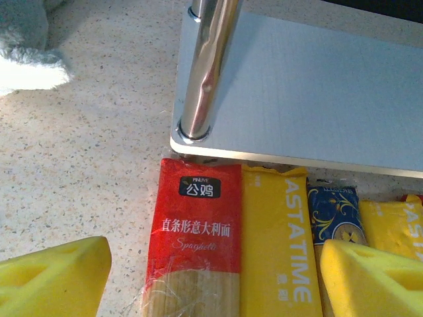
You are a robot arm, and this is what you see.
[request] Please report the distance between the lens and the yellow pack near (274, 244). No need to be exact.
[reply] 24 cm
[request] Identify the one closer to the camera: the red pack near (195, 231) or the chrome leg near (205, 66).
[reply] the chrome leg
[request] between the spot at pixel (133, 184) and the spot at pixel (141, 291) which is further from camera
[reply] the spot at pixel (133, 184)
